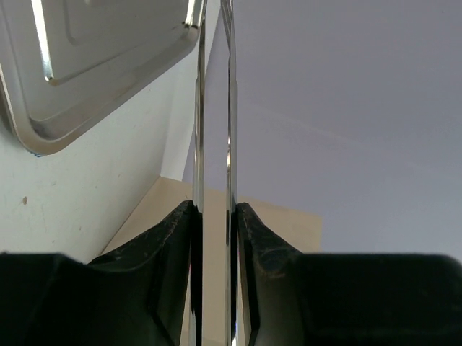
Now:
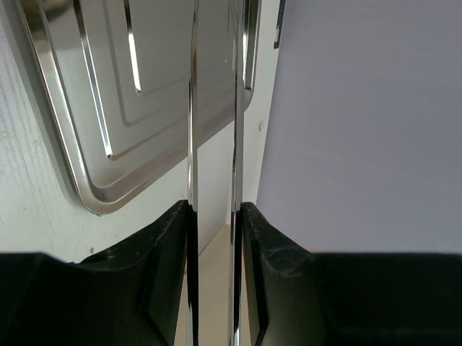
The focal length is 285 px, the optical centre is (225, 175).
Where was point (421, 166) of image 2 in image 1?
[342, 125]
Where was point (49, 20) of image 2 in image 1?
out of view
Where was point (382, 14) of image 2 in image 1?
out of view
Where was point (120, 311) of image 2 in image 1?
on the gripper
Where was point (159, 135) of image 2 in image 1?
[107, 63]
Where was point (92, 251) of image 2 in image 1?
[25, 202]
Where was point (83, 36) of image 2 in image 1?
out of view
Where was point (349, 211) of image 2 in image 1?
[277, 165]
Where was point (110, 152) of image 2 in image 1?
[51, 74]
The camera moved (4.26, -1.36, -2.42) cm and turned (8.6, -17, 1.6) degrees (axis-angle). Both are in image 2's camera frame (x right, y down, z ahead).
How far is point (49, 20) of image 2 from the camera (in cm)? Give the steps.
In image 1: out of view, so can't triangulate
Depth ≈ 16.8 cm
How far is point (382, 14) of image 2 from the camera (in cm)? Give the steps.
In image 1: out of view, so can't triangulate
Depth ≈ 47.9 cm
